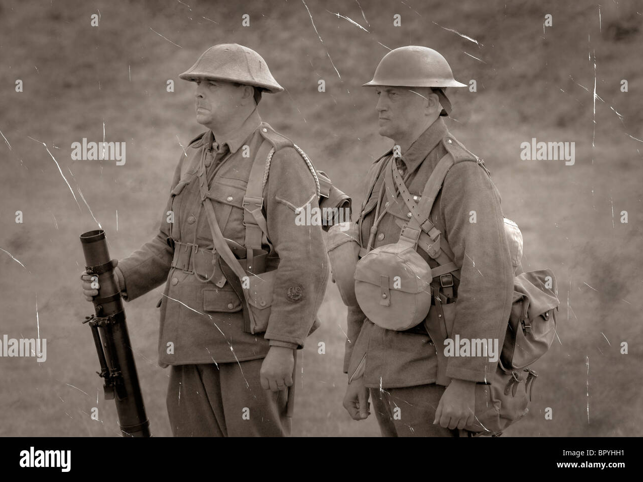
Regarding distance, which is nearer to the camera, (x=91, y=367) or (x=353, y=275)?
(x=353, y=275)

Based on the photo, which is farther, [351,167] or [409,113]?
[351,167]

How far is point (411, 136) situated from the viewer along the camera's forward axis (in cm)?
372

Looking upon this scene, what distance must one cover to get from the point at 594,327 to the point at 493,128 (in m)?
1.37

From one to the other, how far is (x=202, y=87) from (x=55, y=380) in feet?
8.91

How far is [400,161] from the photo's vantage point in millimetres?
3795

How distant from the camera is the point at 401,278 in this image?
3488mm

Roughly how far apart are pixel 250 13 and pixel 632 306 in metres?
2.99

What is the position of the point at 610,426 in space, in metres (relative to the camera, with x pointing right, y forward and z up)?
(1.72, 5.73, -1.10)

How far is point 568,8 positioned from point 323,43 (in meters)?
1.54

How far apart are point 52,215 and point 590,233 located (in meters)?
3.37

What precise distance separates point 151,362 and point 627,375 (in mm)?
2880

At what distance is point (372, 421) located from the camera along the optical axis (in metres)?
5.94

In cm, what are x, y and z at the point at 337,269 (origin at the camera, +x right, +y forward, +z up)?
(6, 382, -11)

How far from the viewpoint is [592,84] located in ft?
19.5

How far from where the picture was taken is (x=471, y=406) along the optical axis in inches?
137

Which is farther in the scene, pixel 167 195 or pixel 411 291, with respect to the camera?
pixel 167 195

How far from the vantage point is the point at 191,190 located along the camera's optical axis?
4.09 m

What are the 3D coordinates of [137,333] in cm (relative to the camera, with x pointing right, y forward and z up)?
(-115, 602, -57)

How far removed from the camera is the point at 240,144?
4.05 m

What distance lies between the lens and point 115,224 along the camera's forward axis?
6118mm
